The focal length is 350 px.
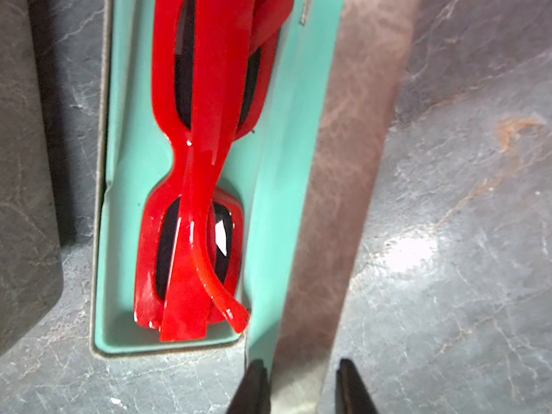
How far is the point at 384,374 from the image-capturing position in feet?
0.625

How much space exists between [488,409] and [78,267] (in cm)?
23.2

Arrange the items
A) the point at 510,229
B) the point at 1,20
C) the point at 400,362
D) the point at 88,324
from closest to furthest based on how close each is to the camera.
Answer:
the point at 1,20
the point at 510,229
the point at 400,362
the point at 88,324

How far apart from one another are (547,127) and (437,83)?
0.166 feet

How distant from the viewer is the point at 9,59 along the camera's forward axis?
13.2 cm

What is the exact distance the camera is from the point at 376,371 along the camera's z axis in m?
0.191

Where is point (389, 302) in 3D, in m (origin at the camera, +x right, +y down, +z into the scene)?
(0.058, 0.045, 0.177)

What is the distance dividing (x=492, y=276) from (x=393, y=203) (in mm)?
60

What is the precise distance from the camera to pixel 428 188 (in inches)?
6.12

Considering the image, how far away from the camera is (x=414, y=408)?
0.195 m

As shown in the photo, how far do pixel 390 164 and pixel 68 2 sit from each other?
0.510ft

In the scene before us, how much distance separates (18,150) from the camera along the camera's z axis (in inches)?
5.55

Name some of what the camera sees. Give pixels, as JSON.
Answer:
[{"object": "glasses case", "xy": [120, 148]}]

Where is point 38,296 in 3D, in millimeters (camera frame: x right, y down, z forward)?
(-101, 35, 160)

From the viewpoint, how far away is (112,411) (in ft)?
0.740

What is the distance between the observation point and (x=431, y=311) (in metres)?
0.175

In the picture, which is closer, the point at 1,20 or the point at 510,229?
the point at 1,20
